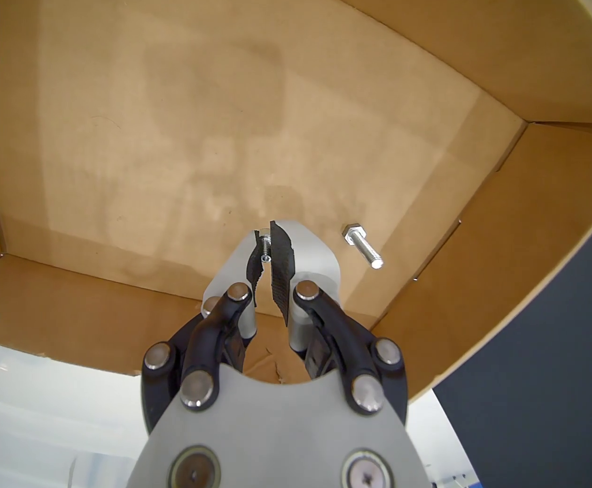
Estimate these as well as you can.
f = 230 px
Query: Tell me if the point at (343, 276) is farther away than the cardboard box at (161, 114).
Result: Yes.
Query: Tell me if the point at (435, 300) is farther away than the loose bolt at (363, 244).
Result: Yes.
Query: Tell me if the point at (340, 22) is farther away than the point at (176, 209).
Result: No.
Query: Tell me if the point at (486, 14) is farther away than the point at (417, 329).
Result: No.
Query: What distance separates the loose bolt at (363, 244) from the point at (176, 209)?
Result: Roughly 120mm.
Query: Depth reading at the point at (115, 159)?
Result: Roughly 119mm.
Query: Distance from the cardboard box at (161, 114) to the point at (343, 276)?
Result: Roughly 159mm.
